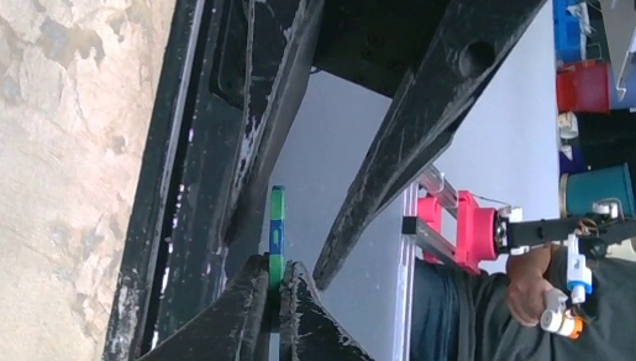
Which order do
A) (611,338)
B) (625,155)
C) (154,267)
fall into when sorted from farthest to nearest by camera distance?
1. (625,155)
2. (611,338)
3. (154,267)

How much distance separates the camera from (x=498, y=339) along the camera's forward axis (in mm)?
1179

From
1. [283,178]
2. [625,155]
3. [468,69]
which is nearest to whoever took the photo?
[468,69]

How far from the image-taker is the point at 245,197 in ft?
0.501

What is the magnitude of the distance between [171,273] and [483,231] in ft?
2.716

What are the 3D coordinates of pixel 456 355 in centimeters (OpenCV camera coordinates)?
(31.0, 39.2, 119.2)

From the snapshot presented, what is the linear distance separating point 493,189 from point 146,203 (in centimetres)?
231.3

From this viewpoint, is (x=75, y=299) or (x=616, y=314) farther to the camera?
(x=616, y=314)

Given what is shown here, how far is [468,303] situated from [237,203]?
3.766 feet

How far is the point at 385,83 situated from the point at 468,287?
3.633 ft

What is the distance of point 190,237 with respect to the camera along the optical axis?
41.2 centimetres

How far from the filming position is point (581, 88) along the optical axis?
260.5 centimetres

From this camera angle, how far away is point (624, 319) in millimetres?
1117

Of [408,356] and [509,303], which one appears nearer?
[408,356]

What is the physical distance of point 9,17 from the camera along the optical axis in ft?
0.950

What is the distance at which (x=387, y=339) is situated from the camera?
77.7 cm

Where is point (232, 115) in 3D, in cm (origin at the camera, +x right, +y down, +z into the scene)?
(-7.5, -5.7, 46.6)

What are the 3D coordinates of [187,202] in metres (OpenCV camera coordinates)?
(-0.102, 0.017, 0.411)

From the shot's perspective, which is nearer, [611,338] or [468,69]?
[468,69]

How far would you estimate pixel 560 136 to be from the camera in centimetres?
261.0

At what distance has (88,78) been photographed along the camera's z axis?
1.104 ft

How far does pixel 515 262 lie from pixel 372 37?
1.086 meters
